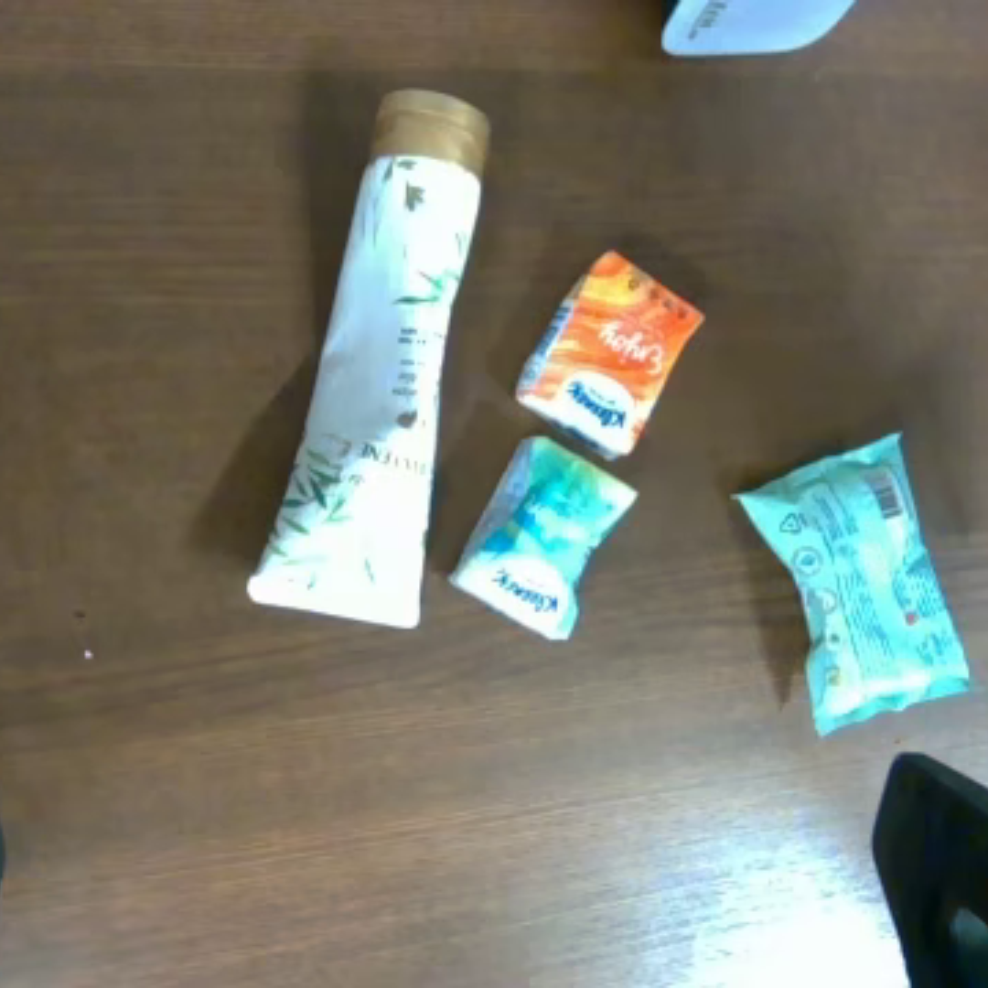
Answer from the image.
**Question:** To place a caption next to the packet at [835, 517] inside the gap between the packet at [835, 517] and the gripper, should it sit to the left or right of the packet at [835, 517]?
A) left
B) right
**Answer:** A) left

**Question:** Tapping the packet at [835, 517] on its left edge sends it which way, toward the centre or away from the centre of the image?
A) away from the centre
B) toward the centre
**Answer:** A) away from the centre

